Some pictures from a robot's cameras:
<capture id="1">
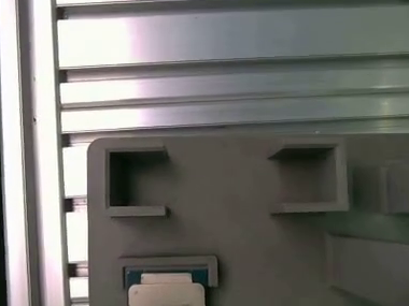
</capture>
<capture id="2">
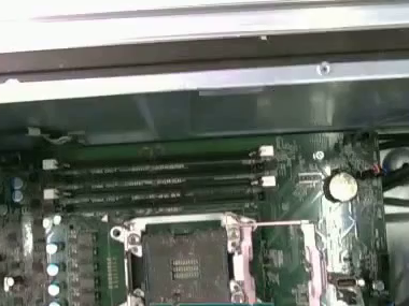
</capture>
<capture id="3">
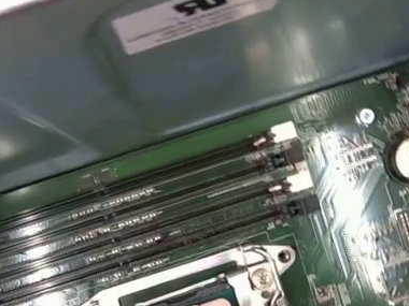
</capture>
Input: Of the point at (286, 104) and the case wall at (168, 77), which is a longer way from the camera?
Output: point at (286, 104)
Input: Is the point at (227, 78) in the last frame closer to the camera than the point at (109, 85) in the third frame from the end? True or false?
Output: True.
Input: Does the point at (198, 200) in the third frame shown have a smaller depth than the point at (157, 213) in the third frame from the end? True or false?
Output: True.
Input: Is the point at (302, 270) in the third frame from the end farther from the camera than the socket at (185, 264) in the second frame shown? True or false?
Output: False.
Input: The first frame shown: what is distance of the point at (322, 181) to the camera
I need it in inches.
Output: 9.5
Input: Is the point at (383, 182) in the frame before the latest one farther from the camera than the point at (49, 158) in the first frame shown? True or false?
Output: True.
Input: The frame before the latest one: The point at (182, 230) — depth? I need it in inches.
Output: 12.0
